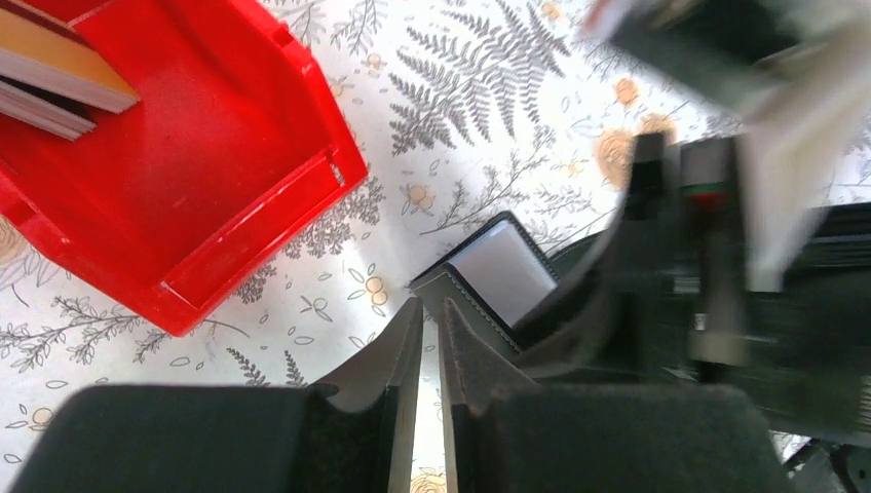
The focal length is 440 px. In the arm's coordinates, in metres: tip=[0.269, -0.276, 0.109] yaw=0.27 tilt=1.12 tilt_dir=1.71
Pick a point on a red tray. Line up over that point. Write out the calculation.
Red tray: at (158, 204)
Where the gripper would land: (385, 324)
Gap right in the image ≈ -0.120 m
Gap up in the image ≈ 0.058 m
Image right, in the arm's axes = (cos(yaw), sin(yaw)) = (cos(0.27), sin(0.27)) = (0.964, 0.267)
Image up, in the arm's axes = (-sin(yaw), cos(yaw)) = (-0.267, 0.964)
Move = gap right * image right + gap up * image up = -0.120 * (0.964, 0.267) + 0.058 * (-0.267, 0.964) = (-0.131, 0.024) m
Goal = tip + move = (0.269, -0.276) + (-0.131, 0.024) = (0.138, -0.252) m
Length of the move = sqrt((-0.131)^2 + 0.024^2) = 0.133 m
Lined up to begin with (within 0.02 m)? 0.133 >= 0.02, so no
